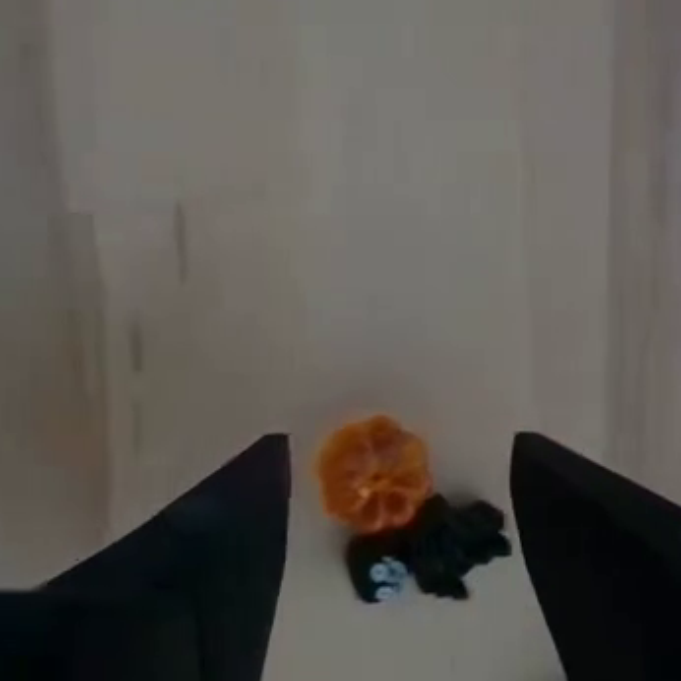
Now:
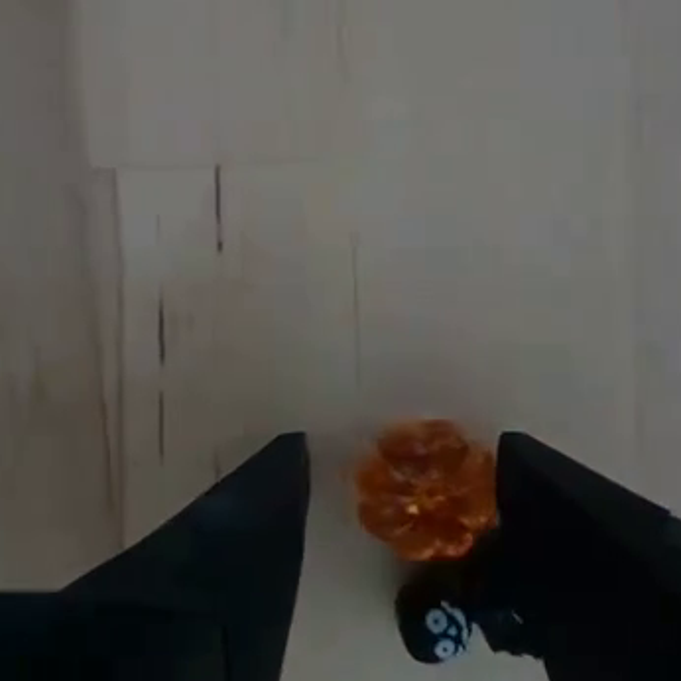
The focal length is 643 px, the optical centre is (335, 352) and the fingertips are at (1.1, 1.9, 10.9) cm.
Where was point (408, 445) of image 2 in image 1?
[355, 438]
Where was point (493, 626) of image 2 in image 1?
[423, 573]
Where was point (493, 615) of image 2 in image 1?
[424, 563]
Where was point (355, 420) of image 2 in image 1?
[306, 416]
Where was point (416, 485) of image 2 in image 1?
[365, 469]
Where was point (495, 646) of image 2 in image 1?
[425, 589]
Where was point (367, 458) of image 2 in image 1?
[319, 447]
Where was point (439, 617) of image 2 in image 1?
[382, 569]
